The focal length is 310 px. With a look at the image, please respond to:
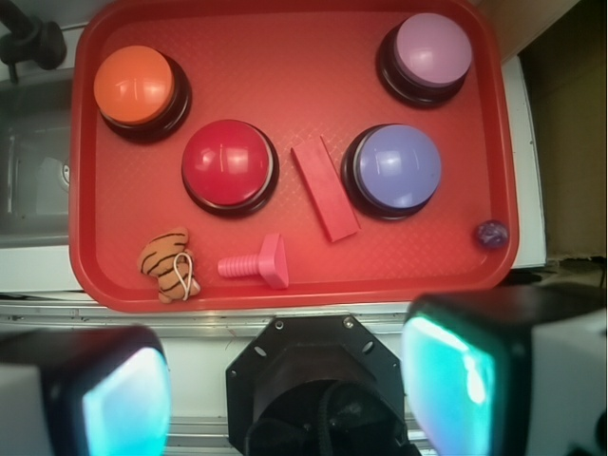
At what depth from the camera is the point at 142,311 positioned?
0.268m

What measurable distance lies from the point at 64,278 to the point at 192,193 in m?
0.152

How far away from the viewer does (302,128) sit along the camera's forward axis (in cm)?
29.3

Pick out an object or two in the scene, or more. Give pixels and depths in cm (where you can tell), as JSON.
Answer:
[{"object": "orange button", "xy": [137, 85], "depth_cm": 25.5}, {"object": "lavender-blue button", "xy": [397, 167], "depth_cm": 25.9}, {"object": "small purple ball", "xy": [492, 232], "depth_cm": 27.7}, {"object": "striped plush tiger", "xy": [169, 264], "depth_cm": 25.1}, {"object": "red button", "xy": [226, 163], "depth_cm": 25.5}, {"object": "black mount", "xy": [318, 380]}]

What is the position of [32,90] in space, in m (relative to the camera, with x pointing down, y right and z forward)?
(-0.145, -0.261, 0.293)

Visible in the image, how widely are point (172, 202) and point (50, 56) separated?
0.652ft

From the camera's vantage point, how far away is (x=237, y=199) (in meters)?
0.261

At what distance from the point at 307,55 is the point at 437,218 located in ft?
0.658

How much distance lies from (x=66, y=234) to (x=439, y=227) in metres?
0.354

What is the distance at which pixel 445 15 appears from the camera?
0.300 m

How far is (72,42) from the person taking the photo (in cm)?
29.7

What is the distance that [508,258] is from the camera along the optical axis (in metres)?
0.281

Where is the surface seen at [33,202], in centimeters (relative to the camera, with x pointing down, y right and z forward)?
(-2.9, -24.8, 28.7)

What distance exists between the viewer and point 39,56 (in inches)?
11.06

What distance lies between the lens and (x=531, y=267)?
301 mm
